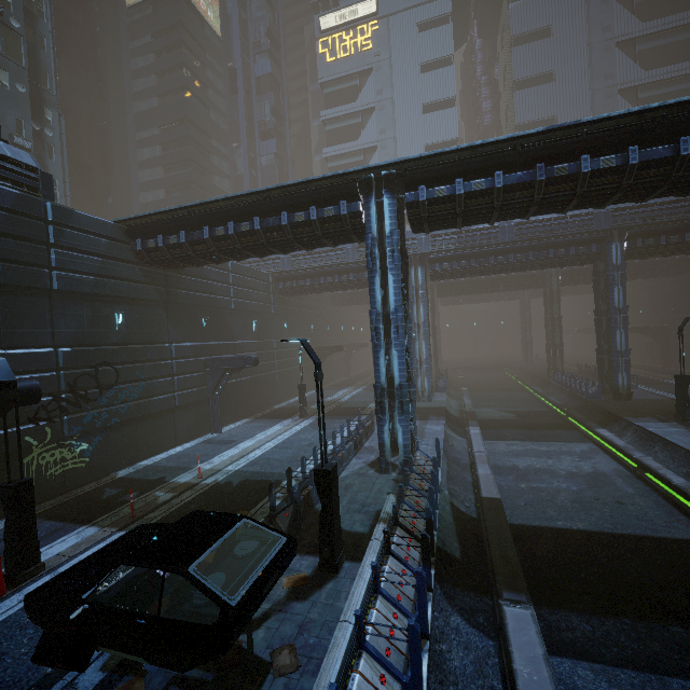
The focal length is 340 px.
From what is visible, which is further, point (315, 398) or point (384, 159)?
point (384, 159)

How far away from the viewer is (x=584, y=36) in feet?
148

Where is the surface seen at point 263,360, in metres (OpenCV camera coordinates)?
(-6.90, 1.33, 29.27)

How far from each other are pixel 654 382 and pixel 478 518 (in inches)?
1180

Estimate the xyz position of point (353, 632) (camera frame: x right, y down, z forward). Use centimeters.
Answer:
(13, 474, 569)

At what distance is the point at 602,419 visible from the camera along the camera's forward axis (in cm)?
2214

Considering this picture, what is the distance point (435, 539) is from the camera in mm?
9305

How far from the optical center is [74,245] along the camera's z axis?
48.8 ft

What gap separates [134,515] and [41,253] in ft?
35.3

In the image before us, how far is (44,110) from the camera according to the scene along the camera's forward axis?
28.5 m

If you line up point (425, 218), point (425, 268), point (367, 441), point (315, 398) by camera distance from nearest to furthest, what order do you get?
point (425, 218), point (367, 441), point (425, 268), point (315, 398)

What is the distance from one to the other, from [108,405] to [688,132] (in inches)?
959

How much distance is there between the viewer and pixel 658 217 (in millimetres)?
22938

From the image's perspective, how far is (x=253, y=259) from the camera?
31.9 metres

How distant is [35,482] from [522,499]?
1879 cm

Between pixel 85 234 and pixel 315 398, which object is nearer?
pixel 85 234

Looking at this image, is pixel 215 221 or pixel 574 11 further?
pixel 574 11

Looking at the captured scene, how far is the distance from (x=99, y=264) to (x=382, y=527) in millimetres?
16467

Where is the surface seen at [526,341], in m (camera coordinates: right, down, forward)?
(27.79, -0.58, 52.78)

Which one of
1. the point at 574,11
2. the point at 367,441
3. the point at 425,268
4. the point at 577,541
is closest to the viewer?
the point at 577,541

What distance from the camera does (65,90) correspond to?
4197 cm

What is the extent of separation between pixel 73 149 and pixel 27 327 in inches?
1635

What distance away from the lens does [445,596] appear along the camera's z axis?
7891mm
